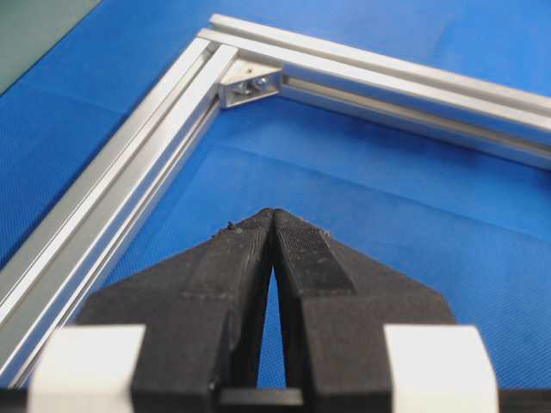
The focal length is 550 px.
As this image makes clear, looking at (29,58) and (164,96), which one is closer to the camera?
(164,96)

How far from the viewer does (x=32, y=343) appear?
0.695 feet

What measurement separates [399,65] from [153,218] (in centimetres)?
15.9

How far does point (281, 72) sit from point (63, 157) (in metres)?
0.132

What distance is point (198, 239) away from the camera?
0.264m

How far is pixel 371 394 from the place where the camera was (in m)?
0.061

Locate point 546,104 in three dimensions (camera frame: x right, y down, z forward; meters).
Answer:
(0.144, -0.050, 0.279)

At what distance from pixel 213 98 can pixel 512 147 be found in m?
0.169

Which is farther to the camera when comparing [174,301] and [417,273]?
[417,273]

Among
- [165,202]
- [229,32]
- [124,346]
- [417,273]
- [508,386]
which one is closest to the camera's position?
[124,346]

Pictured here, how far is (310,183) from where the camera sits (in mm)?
289

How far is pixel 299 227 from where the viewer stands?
0.128 metres

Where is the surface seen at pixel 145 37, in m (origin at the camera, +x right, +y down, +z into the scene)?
(-0.082, -0.113, 0.373)

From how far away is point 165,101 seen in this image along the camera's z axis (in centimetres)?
30.3

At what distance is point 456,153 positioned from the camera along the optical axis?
0.305 meters

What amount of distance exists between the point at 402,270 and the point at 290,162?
0.086 m

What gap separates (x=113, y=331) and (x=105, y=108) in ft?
0.908

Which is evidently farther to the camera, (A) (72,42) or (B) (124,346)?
(A) (72,42)

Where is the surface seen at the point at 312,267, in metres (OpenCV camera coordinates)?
(0.008, 0.011, 0.094)

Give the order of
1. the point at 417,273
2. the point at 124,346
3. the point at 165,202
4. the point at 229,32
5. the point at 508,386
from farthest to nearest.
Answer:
the point at 229,32 → the point at 165,202 → the point at 417,273 → the point at 508,386 → the point at 124,346

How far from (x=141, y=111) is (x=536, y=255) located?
21.3 cm

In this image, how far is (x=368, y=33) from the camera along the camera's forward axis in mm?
381

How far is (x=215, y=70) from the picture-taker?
313mm
